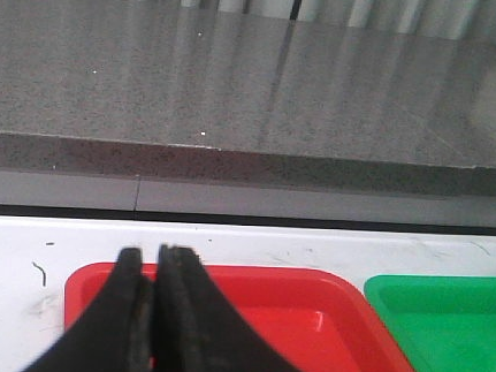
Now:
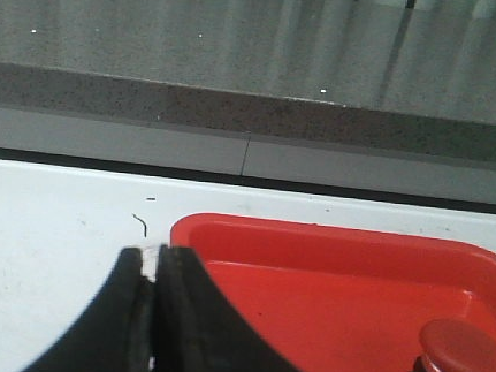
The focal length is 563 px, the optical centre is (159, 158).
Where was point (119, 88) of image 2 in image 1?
[14, 142]
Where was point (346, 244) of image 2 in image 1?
[220, 281]
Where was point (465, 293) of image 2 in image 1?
[318, 313]
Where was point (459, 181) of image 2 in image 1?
[321, 204]
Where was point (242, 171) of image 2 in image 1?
[135, 206]
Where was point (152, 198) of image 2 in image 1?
[51, 243]
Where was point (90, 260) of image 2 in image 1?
out of view
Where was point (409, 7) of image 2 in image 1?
[292, 18]
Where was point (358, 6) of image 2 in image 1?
[246, 20]
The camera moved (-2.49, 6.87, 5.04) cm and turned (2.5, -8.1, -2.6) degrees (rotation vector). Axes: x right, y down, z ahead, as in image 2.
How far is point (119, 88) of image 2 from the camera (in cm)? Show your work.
Match in image 1: (14, 142)
Lens distortion: small
Without the rotation = (14, 142) rotated by (-2.5, 8.1, 2.6) degrees = (97, 162)
Disparity in y = 162 - 88 = 74 px
Pixels from centre = 162 - 158 = 4 px
Depth = (focal length × move down - pixels from centre × move ahead) / disparity = (563 × 6.87 - 4 × 5.04) / 74 = (3867.81 - 20.16) / 74 = 3847.65 / 74 = 52.0 cm
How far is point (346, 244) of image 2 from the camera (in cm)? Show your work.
Match in image 1: (220, 281)
Lens distortion: small
Without the rotation = (220, 281) rotated by (-2.5, 8.1, 2.6) degrees = (297, 315)
Disparity in y = 315 - 244 = 71 px
Pixels from centre = 315 - 158 = 157 px
Depth = (focal length × move down - pixels from centre × move ahead) / disparity = (563 × 6.87 - 157 × 5.04) / 71 = (3867.81 - 791.28) / 71 = 3076.53 / 71 = 43.3 cm
